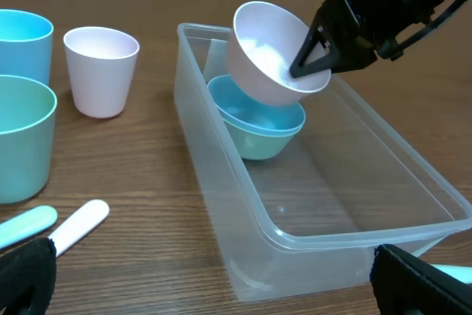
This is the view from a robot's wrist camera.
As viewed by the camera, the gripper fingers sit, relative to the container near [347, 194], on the left.
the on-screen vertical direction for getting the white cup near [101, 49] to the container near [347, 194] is down
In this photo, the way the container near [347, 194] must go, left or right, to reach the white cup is left.
